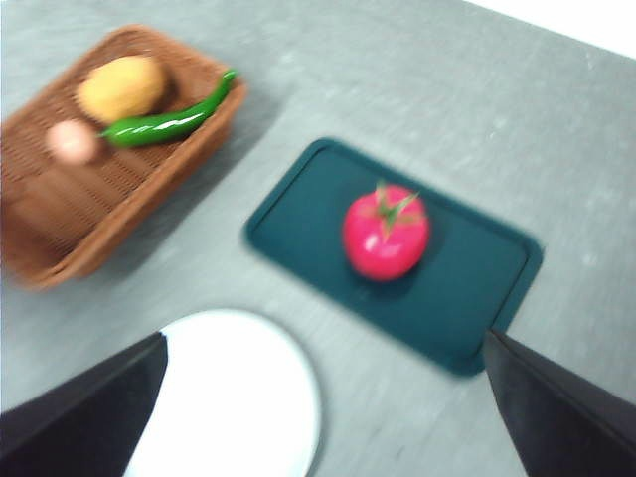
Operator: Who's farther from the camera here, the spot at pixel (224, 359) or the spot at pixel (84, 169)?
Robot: The spot at pixel (84, 169)
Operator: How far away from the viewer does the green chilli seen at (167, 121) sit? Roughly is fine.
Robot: 484 mm
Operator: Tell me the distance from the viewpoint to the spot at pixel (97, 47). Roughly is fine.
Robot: 499 mm
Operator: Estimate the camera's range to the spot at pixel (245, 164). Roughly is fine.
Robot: 506 mm
